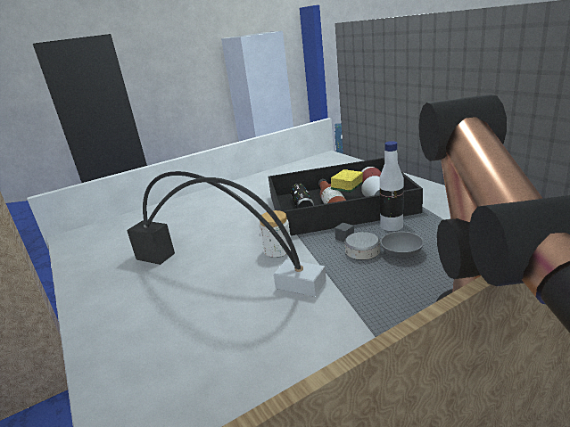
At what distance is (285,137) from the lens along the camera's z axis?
5.444 feet

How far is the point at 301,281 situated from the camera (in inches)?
34.29

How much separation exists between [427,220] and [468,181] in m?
0.548

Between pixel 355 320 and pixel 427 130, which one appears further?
pixel 355 320

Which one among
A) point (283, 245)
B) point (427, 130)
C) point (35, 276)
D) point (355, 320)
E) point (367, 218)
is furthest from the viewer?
point (35, 276)

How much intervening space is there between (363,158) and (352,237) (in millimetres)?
816

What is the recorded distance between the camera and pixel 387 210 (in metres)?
1.064

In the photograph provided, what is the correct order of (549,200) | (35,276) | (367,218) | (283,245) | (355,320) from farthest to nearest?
(35,276)
(367,218)
(283,245)
(355,320)
(549,200)

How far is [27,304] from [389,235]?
1.486 m

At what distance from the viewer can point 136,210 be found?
56.51 inches

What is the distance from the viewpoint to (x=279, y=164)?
1.686 m

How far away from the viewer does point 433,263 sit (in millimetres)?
929

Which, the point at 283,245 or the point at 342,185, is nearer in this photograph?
the point at 283,245

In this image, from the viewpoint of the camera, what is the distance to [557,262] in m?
0.428

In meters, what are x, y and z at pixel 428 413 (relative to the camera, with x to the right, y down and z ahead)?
(0.198, 0.276, 0.567)

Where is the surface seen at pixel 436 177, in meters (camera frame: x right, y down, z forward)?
(0.531, -0.125, 1.437)

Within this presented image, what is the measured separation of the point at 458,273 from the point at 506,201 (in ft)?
0.576

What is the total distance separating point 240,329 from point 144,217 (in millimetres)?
448

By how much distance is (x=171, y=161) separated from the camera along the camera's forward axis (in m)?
1.451

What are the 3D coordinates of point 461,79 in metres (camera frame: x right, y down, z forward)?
(0.531, -0.402, 1.233)

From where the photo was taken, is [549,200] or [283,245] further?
[283,245]

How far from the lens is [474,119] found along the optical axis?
0.647 metres

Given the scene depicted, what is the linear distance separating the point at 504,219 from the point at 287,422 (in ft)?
1.060
